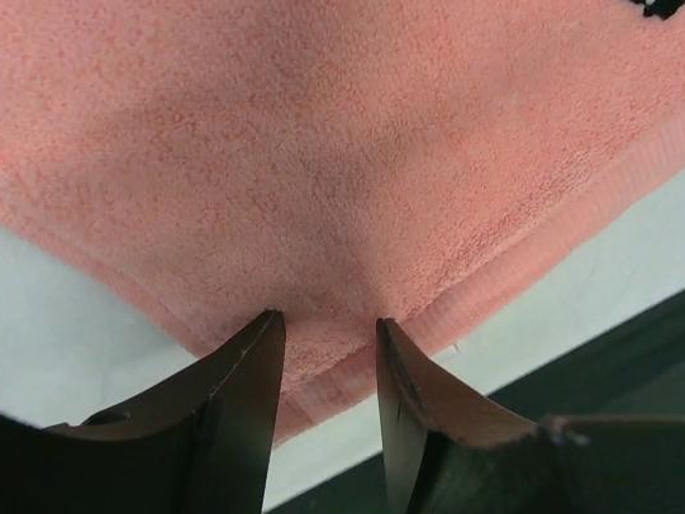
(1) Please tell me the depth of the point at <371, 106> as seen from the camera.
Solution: Somewhere near 12.4 centimetres.
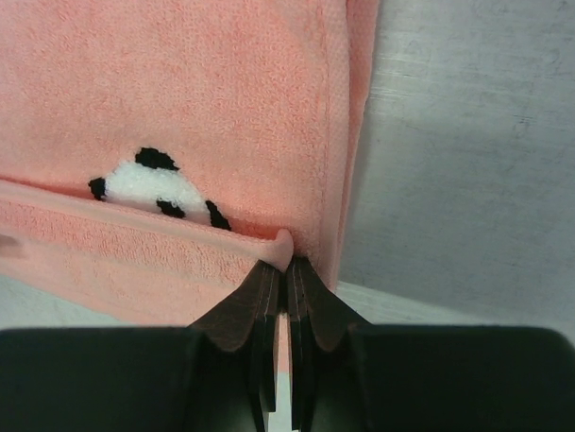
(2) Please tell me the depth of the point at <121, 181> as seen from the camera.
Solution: Somewhere near 15.9 centimetres.
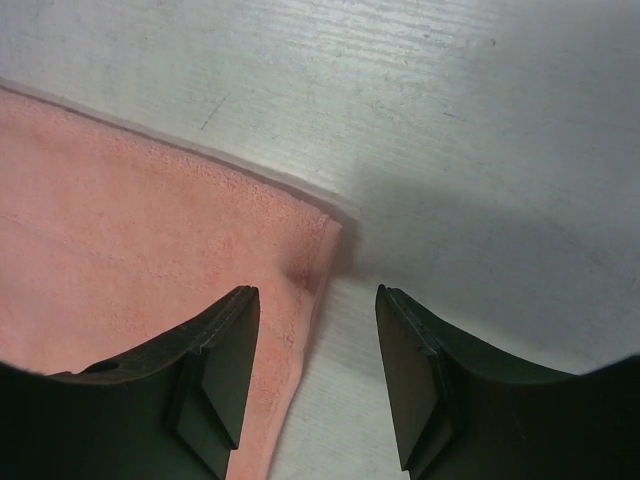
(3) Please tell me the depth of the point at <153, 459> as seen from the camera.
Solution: Somewhere near 6.2 centimetres.
